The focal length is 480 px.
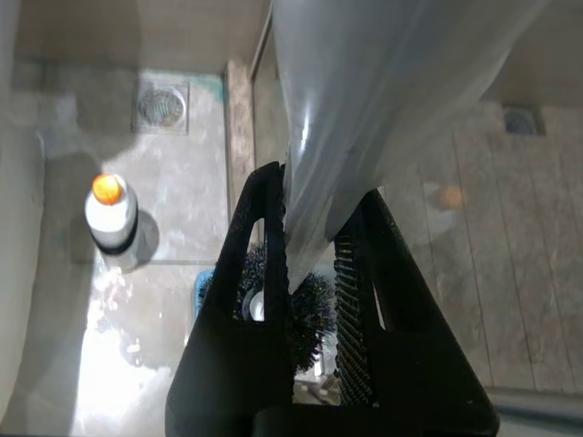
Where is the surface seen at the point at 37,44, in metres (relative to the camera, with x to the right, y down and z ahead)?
(-0.432, -0.297, 0.777)

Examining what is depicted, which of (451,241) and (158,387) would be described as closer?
(158,387)

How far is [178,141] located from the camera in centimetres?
85.3

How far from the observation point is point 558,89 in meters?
0.991

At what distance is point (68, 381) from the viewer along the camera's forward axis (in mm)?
696

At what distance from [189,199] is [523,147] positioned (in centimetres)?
70.6

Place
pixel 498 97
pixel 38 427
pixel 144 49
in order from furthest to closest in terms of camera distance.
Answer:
pixel 498 97
pixel 144 49
pixel 38 427

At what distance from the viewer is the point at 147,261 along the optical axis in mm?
775

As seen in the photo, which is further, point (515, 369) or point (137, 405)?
point (515, 369)

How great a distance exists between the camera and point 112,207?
54.2cm

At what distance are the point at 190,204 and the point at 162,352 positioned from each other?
250 millimetres

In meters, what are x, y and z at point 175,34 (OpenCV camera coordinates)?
(-0.194, -0.307, 0.777)

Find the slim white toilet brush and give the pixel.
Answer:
(258, 307)

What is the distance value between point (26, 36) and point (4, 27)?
0.426m

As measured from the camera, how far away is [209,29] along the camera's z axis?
0.769m

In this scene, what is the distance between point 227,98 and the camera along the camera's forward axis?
86.6 cm

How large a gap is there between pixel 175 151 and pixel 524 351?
28.21 inches

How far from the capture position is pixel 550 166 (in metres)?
1.031
